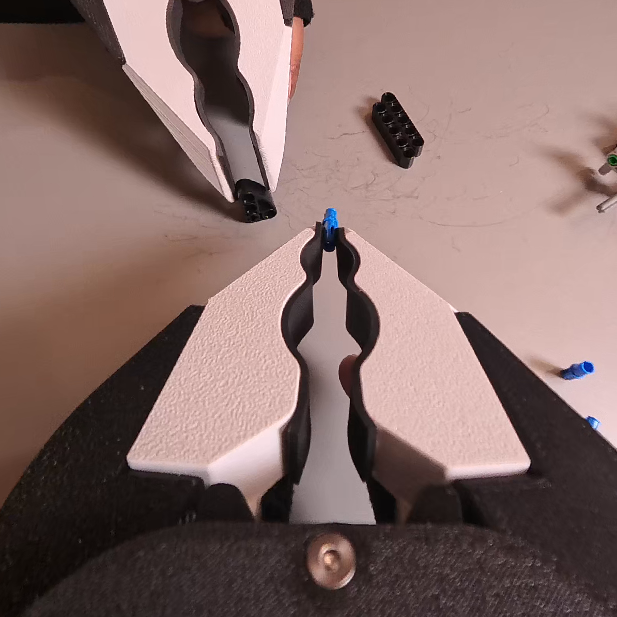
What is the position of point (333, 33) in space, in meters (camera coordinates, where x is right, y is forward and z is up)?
(0.016, 0.235, 0.167)

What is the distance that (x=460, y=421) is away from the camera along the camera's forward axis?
7.1 cm

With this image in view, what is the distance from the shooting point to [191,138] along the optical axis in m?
0.17

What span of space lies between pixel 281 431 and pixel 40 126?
234mm

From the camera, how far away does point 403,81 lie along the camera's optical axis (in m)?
0.22

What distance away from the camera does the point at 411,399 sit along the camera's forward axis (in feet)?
0.25

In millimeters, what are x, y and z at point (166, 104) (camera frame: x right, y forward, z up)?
(-54, 159, 80)

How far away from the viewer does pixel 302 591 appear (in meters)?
0.05

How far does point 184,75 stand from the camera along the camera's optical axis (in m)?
0.16

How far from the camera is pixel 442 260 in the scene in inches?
7.26

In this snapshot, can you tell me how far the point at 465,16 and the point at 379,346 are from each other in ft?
0.84

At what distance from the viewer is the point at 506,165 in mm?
199

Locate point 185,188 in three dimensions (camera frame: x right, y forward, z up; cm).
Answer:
(-5.9, 20.4, 6.0)

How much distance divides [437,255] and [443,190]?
0.118ft

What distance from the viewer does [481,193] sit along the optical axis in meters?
0.20
